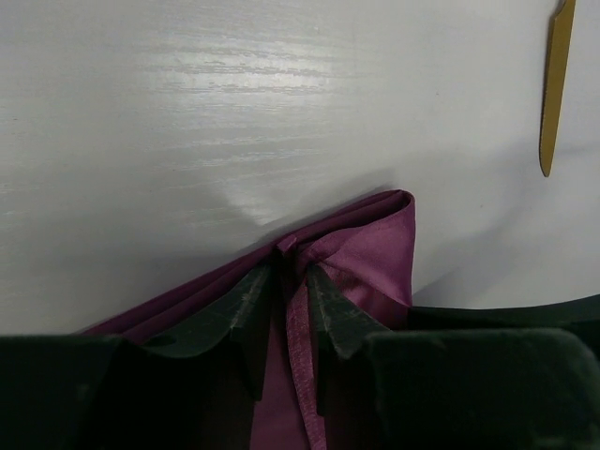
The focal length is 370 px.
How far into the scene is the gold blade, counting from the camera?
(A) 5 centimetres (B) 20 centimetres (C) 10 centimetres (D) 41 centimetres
B
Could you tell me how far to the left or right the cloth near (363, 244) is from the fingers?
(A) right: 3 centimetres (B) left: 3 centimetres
A
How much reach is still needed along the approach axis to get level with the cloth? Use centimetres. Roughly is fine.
2 centimetres
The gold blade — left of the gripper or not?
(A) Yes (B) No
B
